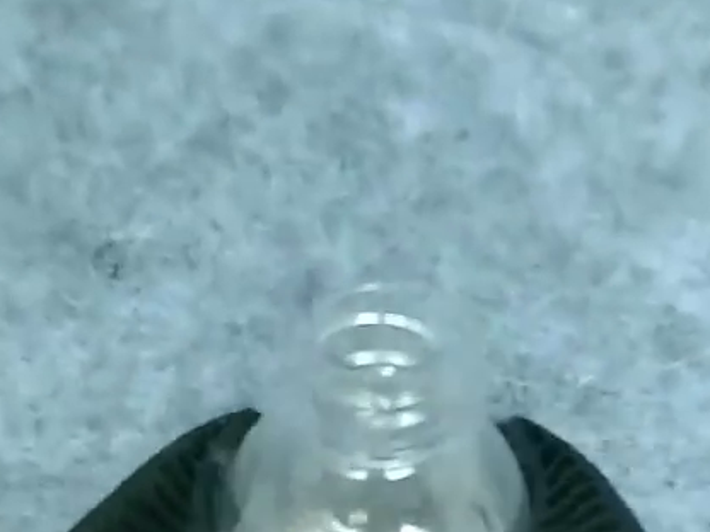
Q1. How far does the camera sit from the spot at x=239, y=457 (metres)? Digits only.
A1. 0.110

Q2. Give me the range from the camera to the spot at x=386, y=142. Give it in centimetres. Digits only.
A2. 9.6

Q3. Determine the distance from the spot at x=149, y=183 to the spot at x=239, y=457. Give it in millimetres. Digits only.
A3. 41

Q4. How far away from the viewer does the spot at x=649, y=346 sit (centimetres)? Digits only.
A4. 10.6

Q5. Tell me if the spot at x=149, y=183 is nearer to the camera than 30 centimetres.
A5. yes

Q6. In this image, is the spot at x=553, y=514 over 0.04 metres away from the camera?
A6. yes

